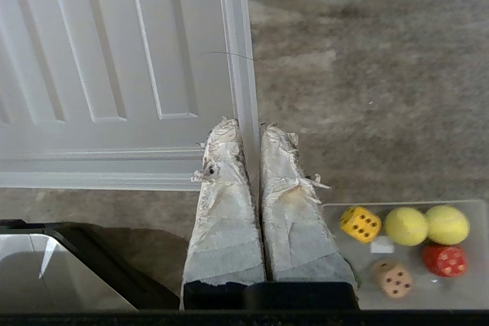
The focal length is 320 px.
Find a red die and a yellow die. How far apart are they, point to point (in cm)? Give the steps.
Red die: at (445, 260), depth ~ 53.5 cm
Yellow die: at (360, 224), depth ~ 54.4 cm
Difference across the image ~ 15.6 cm
Depth difference = 54.4 - 53.5 = 0.9 cm
Distance = sqrt(difference across the image**2 + depth difference**2) = sqrt(15.6**2 + 0.9**2) = 15.6 cm
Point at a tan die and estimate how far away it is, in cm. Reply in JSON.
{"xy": [393, 279], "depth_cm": 53.8}
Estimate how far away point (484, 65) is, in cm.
60.3
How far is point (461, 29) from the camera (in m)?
0.610
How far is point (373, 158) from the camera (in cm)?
60.3
